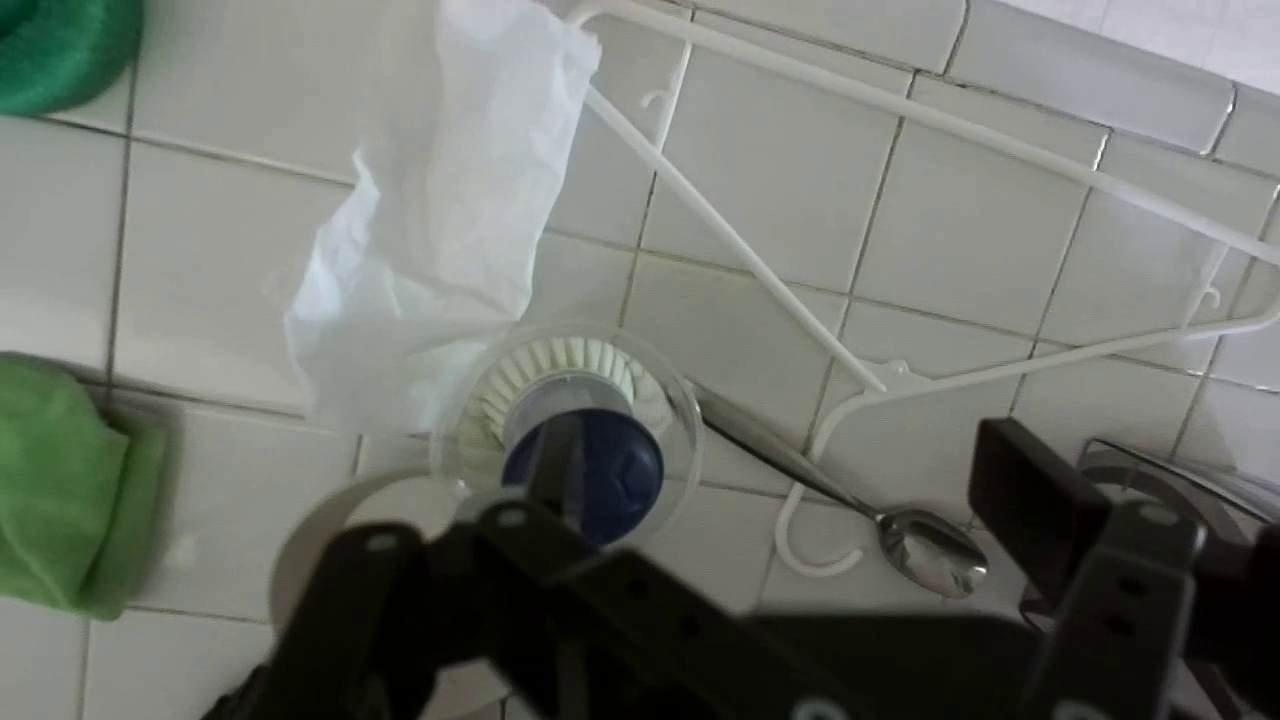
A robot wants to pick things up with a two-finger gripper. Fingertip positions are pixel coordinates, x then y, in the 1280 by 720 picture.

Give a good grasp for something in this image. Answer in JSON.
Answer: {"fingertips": [[835, 522], [868, 476]]}

